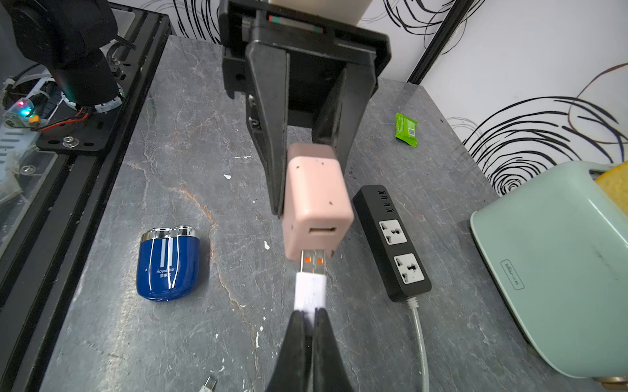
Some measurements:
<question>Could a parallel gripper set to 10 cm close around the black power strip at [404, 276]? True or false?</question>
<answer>true</answer>
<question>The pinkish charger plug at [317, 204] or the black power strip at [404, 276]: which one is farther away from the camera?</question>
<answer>black power strip</answer>
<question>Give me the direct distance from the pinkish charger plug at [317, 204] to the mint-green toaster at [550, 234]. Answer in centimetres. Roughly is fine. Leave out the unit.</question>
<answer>36</answer>
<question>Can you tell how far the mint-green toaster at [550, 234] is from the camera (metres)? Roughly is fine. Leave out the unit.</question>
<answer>0.28</answer>
